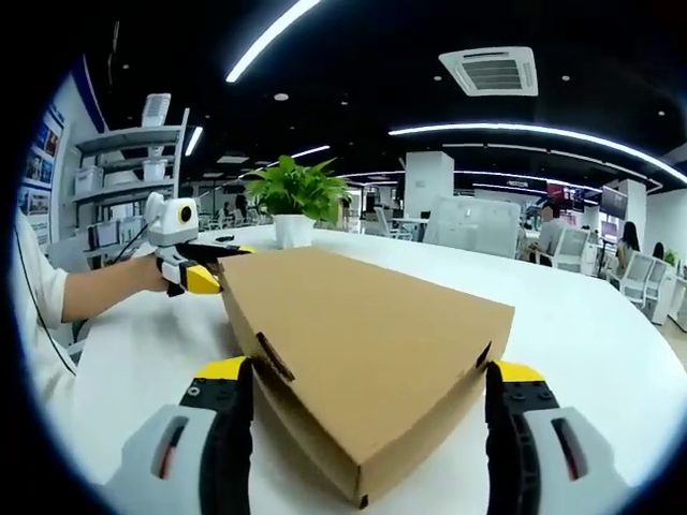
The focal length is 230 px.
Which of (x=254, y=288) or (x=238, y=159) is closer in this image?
(x=254, y=288)

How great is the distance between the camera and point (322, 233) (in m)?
1.260

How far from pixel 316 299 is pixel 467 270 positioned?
21.87 inches

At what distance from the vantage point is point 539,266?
26.69 inches

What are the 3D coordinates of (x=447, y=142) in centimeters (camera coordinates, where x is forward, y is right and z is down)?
(427.0, 190.4, -263.9)

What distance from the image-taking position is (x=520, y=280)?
507 millimetres

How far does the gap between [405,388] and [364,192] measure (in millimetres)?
5561

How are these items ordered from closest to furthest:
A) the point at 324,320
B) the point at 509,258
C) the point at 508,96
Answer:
the point at 324,320 → the point at 509,258 → the point at 508,96

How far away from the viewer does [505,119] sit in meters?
2.525

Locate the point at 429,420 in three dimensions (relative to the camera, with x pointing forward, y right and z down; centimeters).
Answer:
(6.6, 2.5, 5.9)

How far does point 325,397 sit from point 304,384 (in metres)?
0.011

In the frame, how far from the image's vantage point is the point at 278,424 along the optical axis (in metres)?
0.135

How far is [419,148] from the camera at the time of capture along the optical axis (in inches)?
185.52

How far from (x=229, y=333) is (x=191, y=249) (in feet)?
0.441

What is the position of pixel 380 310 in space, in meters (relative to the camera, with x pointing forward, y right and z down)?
(0.139, 0.012, 0.031)

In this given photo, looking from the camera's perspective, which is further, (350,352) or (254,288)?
(254,288)

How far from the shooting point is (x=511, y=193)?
470.1 cm

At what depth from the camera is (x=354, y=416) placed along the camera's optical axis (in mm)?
60

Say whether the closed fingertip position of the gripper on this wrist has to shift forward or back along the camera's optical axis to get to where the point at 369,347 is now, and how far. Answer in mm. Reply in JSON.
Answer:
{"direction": "back", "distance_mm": 26}

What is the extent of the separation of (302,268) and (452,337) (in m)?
0.160

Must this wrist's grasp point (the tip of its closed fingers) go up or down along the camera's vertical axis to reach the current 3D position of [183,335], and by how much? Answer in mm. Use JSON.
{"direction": "down", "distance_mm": 47}

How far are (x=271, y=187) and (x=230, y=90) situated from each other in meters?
3.062

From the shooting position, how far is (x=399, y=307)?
14.4cm

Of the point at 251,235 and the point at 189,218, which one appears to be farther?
the point at 251,235

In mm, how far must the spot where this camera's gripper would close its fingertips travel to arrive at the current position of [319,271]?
111

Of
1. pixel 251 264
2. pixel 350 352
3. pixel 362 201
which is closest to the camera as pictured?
pixel 350 352

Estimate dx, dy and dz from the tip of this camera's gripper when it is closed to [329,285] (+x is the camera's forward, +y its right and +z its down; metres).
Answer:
(0.051, -0.037, -0.035)
